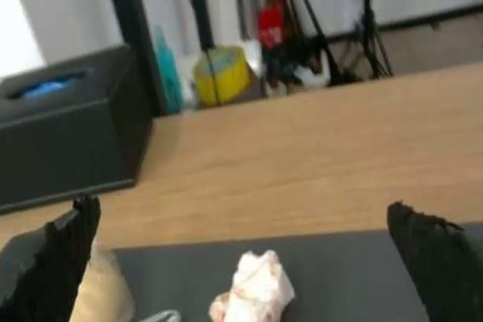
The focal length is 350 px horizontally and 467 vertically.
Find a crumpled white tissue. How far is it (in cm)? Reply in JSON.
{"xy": [252, 305], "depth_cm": 23.3}
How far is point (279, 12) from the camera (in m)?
2.32
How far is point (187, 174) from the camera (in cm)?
40.3
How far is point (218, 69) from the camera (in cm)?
73.5
